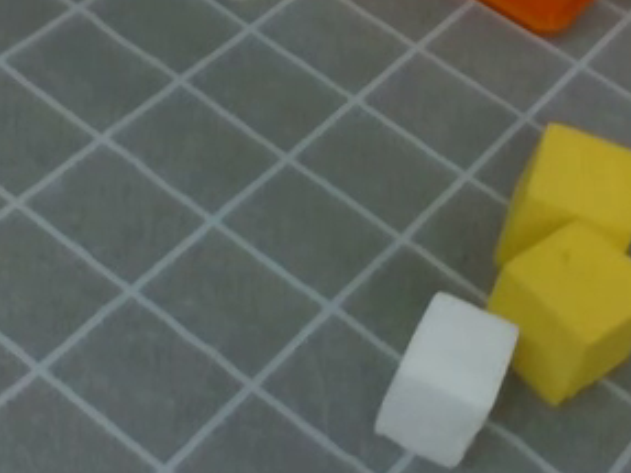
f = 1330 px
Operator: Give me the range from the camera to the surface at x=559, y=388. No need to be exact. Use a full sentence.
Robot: The camera sees the surface at x=559, y=388 at a depth of 40 centimetres.
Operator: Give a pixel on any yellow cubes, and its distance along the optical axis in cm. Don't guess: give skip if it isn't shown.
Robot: x=577, y=258, 40 centimetres
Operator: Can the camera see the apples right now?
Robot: no
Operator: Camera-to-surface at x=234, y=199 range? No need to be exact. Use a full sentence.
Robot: The distance from the camera to the surface at x=234, y=199 is 44 centimetres.
